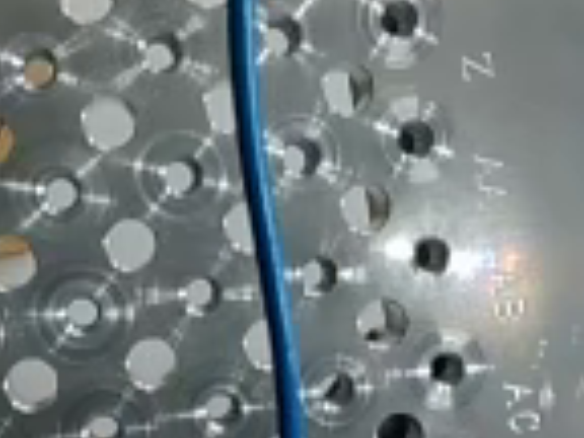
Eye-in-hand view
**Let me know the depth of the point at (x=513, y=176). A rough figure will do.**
approximately 21 cm

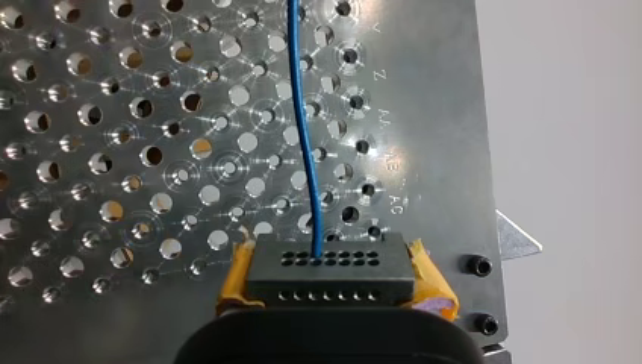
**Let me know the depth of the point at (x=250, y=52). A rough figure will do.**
approximately 19 cm

